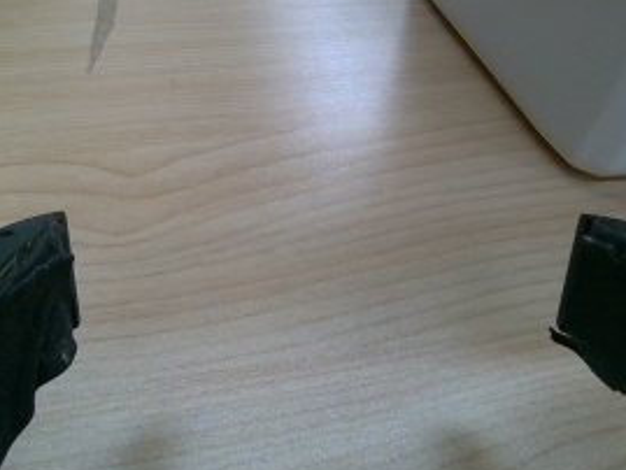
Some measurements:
Question: Need the farther of pixel column 545, row 298 and pixel column 247, row 96 from the camera.
Answer: pixel column 247, row 96

Question: Need the farther of pixel column 587, row 410 and pixel column 420, row 229 from the camera.
Answer: pixel column 420, row 229

Question: Need the farther of pixel column 420, row 126 and pixel column 601, row 115 from the camera.
Answer: pixel column 420, row 126

Question: Is pixel column 98, row 296 more than 10 in from where the picture was taken? (Y/N)
Answer: N

Question: How far are pixel column 420, row 126 and pixel column 587, row 410 from each other?
Answer: roughly 4.2 in

